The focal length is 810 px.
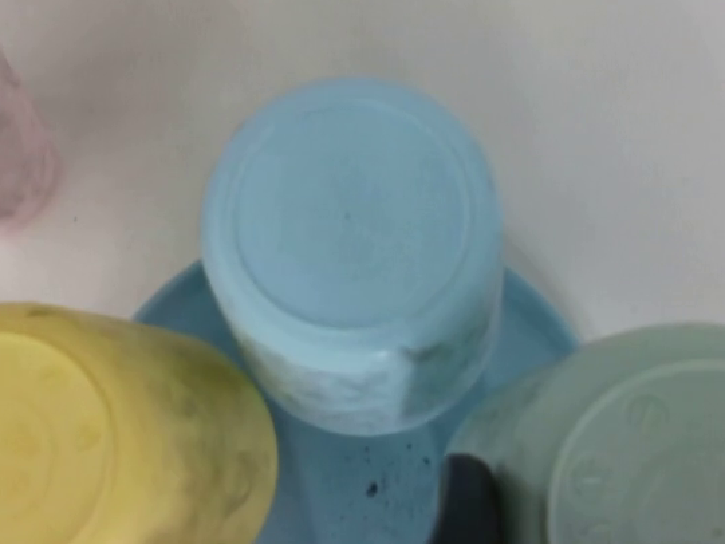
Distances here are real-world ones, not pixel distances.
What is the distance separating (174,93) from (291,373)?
0.196 m

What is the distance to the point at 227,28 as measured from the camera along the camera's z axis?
1.077 ft

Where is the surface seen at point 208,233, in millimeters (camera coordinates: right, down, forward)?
(-28, -7, 149)

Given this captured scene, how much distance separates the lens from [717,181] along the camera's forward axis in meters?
0.310

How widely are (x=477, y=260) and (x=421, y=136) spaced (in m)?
0.025

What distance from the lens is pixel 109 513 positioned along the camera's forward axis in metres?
0.139

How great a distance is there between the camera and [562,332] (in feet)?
0.968

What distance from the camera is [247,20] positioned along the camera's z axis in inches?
12.95

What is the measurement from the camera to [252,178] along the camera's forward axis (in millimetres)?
149

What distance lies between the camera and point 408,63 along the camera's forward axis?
1.062 ft

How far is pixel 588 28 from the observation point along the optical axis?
325mm

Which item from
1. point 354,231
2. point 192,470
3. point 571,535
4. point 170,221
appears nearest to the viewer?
point 571,535

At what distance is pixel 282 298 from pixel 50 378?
42 mm

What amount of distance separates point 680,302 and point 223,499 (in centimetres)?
19.1

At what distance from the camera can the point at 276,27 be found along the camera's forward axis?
328mm

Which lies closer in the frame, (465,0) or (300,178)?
(300,178)

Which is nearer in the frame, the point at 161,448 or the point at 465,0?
the point at 161,448

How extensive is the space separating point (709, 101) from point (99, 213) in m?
0.238

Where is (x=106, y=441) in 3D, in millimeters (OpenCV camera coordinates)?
(-44, 29, 141)

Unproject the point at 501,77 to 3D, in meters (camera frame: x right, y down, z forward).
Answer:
(0.055, -0.076, 0.321)

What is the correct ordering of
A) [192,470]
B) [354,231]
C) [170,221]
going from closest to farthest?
1. [354,231]
2. [192,470]
3. [170,221]

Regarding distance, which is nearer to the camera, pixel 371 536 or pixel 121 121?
pixel 371 536

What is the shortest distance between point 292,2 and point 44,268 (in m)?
0.141
